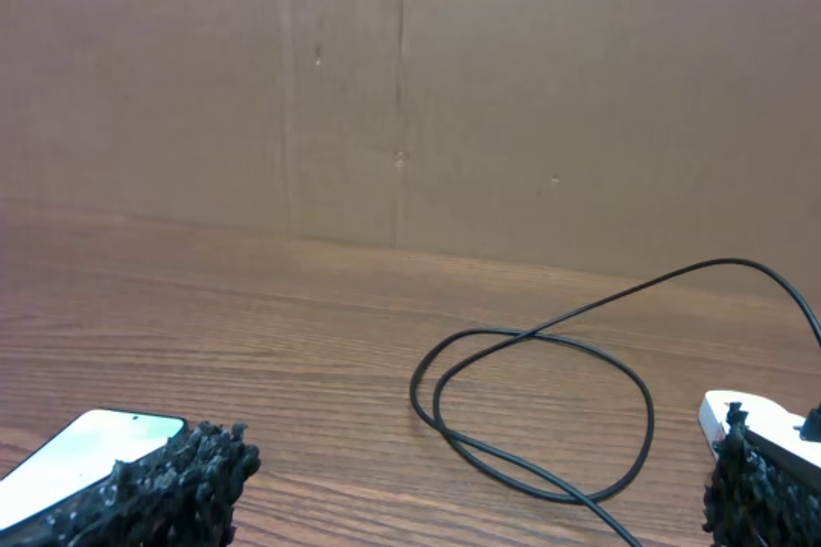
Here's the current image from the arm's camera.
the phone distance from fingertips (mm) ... 334
